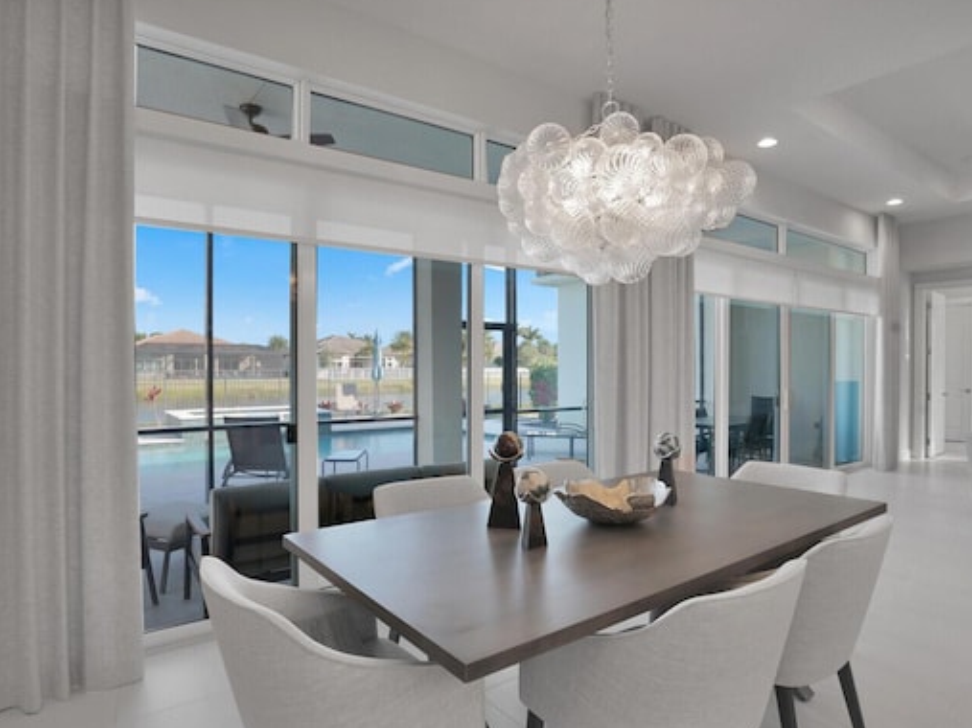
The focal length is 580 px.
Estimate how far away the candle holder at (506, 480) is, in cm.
196.0
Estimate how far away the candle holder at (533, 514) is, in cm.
172.2
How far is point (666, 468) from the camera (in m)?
2.303
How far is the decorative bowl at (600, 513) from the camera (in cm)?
192.1
